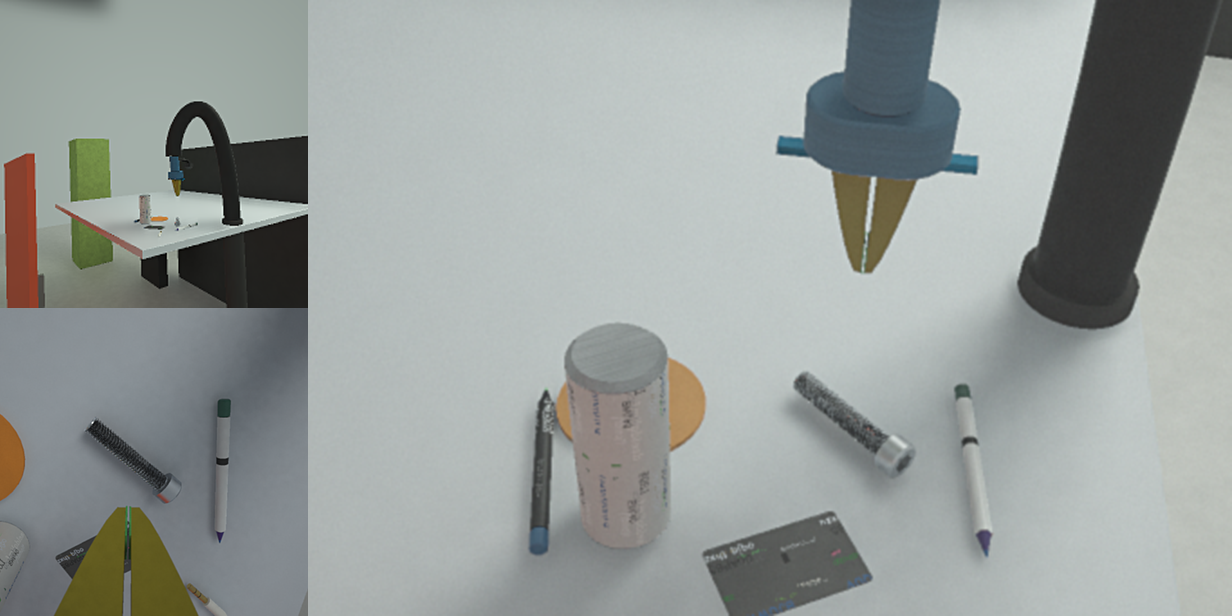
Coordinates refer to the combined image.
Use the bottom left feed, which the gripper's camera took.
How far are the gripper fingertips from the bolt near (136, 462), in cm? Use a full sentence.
Measured from the fingertips, the bolt near (136, 462) is 11.0 cm away.
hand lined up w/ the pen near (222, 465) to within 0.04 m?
no
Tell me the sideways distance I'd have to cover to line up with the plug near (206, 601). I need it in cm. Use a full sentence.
The left-right offset of the plug near (206, 601) with respect to the end effector is 8.1 cm to the right.
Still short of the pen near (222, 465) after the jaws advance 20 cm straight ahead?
no
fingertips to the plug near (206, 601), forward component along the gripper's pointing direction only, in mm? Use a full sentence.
Counting only the direction the gripper points, the plug near (206, 601) is ahead of the jaw tips by 109 mm.
